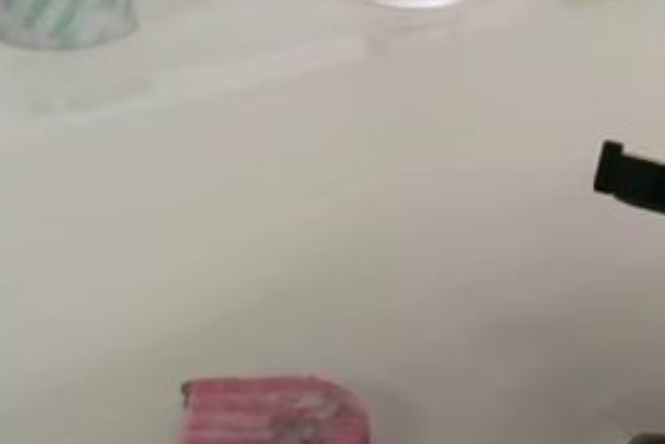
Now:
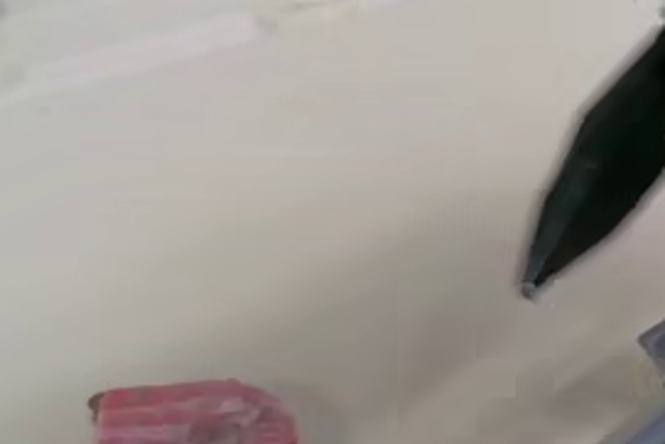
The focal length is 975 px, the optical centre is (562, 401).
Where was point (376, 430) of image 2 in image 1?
[438, 433]
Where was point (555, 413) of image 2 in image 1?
[609, 429]
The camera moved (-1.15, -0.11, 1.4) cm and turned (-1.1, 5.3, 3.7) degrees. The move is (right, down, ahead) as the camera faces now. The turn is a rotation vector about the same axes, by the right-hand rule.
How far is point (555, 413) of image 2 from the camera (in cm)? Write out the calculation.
In image 1: (609, 429)
Lens distortion: small
With the camera's turn undone = (609, 429) rotated by (1.1, -5.3, -3.7) degrees = (520, 410)
Disparity in x = 520 - 555 = -35 px
Pixels from centre = 520 - 562 = -42 px
Depth = (focal length * move right - pixels from centre * move ahead) / disparity = (975 * (-1.15) - (-42) * 1.4) / (-35) = (-1121.25 - (-58.8)) / (-35) = -1062.45 / (-35) = 30.4 cm
